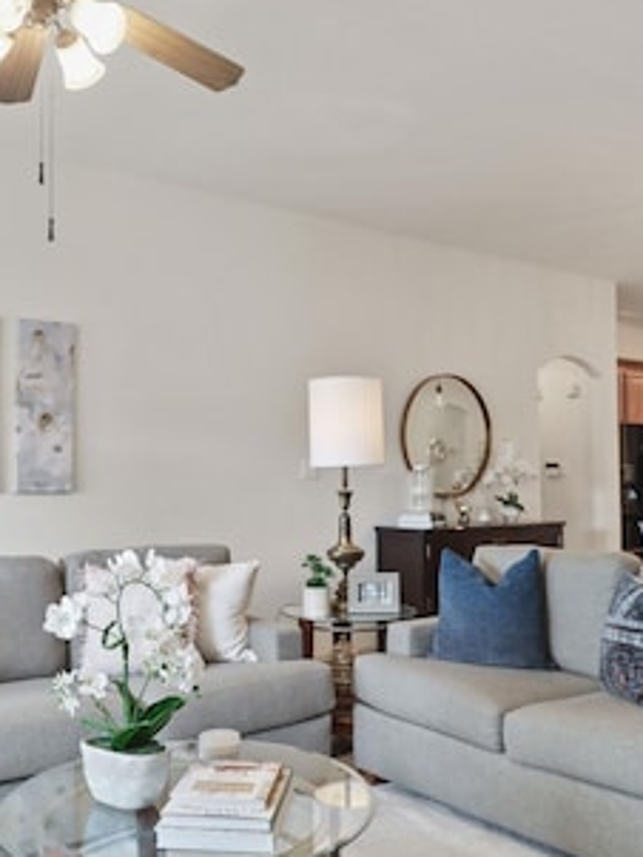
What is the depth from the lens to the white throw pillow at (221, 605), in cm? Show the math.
Edges: (225, 562), (225, 662)
Actual size parallel to the image plane ~ 39.1 cm
Size in the image = 662 - 562 = 100 px
Focal length ~ 900 px
Distance from the camera = focal length * actual size / size in the image = 900 * 39.1 / 100 = 351.9 cm
